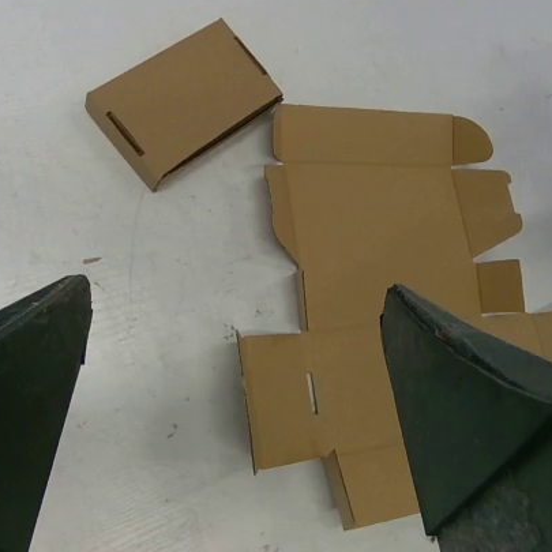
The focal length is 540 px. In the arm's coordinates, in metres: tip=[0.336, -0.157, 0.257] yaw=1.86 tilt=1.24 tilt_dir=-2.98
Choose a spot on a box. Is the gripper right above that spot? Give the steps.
Box: at (190, 96)
Going straight down, the gripper lands at: (129, 363)
Gap right in the image ≈ 0.025 m
Gap up in the image ≈ 0.196 m
Image right, in the arm's axes = (cos(yaw), sin(yaw)) = (cos(1.86), sin(1.86)) = (-0.285, 0.958)
Image up, in the arm's axes = (-sin(yaw), cos(yaw)) = (-0.958, -0.285)
Move = gap right · image right + gap up · image up = 0.025 · (-0.285, 0.958) + 0.196 · (-0.958, -0.285) = (-0.195, -0.032) m
Goal = tip + move = (0.336, -0.157) + (-0.195, -0.032) = (0.141, -0.189) m
Length of the move = √((-0.195)² + (-0.032)²) = 0.198 m
Lined up (within 0.02 m)? 0.198 ≥ 0.02, so no
